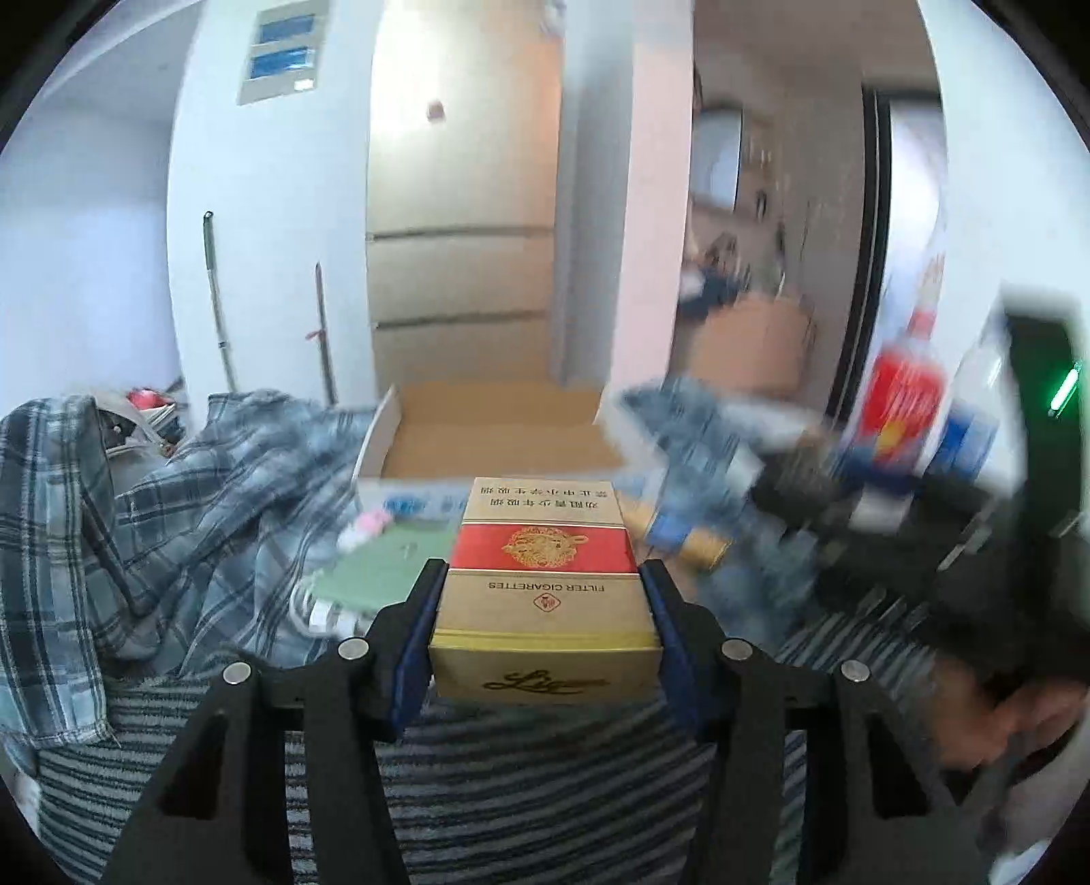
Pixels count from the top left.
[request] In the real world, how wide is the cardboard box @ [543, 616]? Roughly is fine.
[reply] roughly 2 inches
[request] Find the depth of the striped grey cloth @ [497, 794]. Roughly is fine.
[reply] roughly 5 inches
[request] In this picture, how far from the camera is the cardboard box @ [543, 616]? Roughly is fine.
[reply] roughly 4 inches
